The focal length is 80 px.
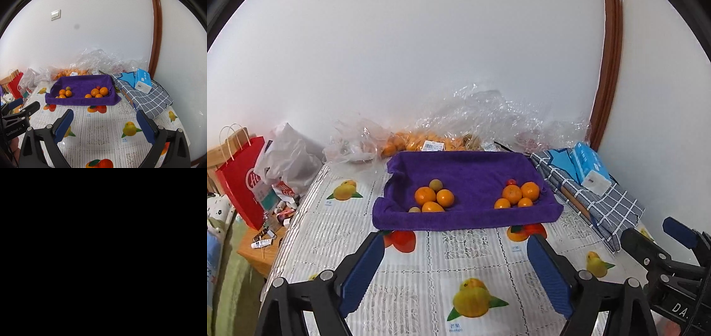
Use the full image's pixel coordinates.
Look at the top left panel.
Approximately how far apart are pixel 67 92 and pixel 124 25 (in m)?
0.59

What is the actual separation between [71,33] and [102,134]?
646mm

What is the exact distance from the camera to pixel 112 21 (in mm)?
426

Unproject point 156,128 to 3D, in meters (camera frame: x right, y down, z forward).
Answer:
(0.055, 0.044, 0.065)

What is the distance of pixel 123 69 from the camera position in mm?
568

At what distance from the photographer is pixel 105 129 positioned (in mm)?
263

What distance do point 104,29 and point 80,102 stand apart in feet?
1.70

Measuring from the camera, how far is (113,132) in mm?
250

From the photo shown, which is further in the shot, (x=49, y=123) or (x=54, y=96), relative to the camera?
(x=54, y=96)

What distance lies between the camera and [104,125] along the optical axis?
27.7 cm

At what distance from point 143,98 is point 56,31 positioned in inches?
29.67

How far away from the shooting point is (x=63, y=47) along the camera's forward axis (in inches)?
20.00

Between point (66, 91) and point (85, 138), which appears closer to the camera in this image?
point (85, 138)

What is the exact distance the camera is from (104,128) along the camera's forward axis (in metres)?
0.26

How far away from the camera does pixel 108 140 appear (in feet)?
0.74

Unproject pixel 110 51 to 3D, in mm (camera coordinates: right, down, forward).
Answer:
(38, -278, 563)

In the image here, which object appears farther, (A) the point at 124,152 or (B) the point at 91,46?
(B) the point at 91,46
